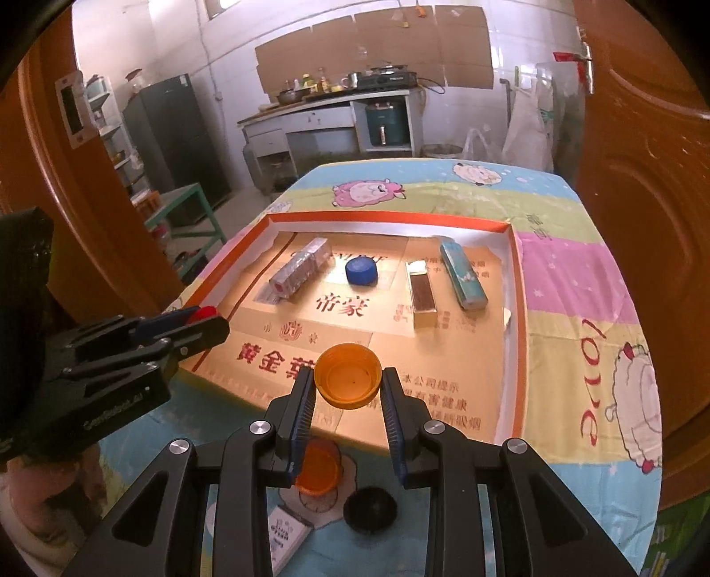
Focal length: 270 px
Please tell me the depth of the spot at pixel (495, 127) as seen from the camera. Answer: 1.355 meters
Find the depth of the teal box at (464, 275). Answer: 0.222 meters
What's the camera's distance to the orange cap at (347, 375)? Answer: 0.122 meters
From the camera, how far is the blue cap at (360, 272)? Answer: 0.249 meters
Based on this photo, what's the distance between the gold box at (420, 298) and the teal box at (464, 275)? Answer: 0.053 meters
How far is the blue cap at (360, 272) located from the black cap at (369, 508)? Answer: 0.191 meters
